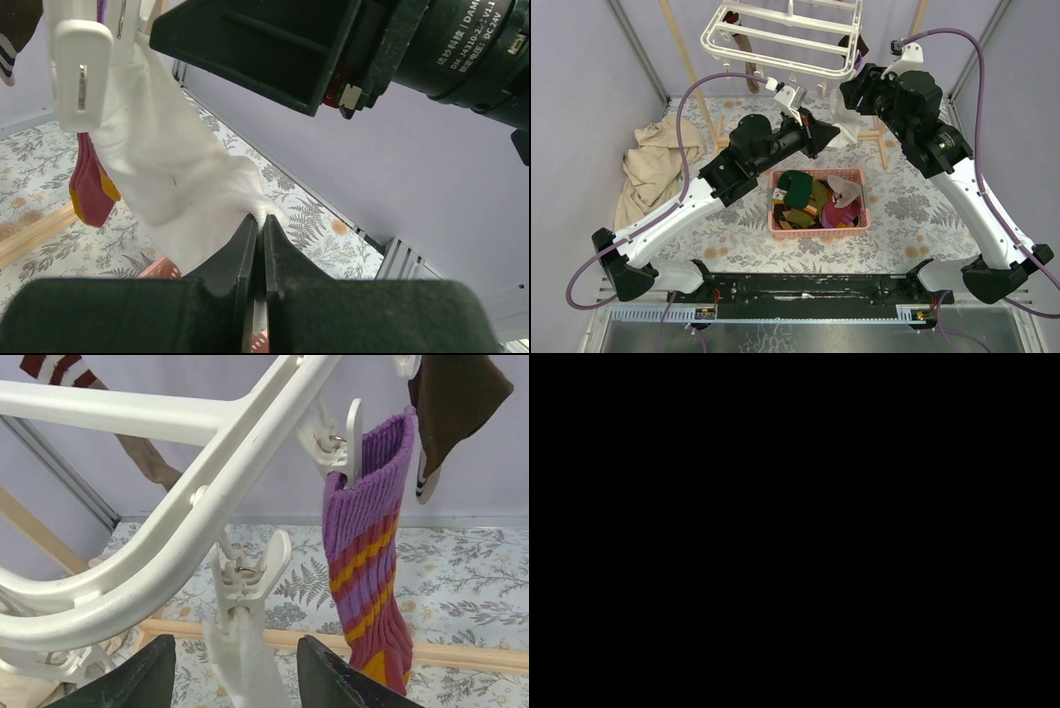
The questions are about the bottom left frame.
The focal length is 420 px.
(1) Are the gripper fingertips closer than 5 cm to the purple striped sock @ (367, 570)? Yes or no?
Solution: No
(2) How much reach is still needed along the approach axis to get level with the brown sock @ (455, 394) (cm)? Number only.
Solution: 20.4
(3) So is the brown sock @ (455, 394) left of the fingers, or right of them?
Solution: right
